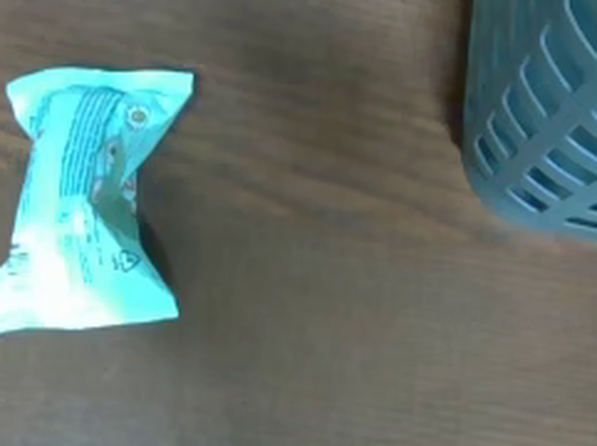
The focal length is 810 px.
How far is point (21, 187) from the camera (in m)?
0.374
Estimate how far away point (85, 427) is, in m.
0.344
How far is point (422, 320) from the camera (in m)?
0.373
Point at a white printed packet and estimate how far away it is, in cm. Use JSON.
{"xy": [75, 283], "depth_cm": 32.4}
